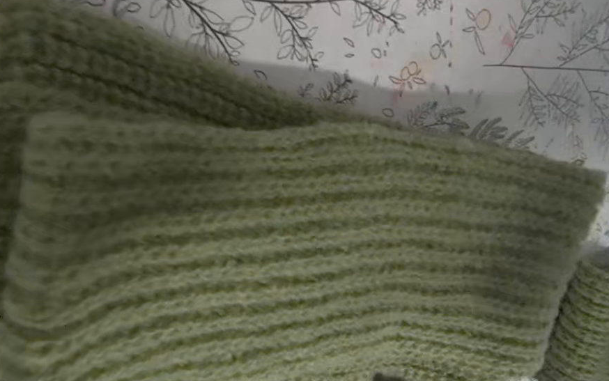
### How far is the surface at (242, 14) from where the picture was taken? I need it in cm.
14.4 cm

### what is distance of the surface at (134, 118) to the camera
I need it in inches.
5.0 in

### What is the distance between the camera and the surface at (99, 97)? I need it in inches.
4.8 in

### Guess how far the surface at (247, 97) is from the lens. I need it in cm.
14.9 cm

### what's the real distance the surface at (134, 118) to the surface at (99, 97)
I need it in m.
0.011 m

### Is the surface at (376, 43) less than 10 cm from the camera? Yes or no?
no

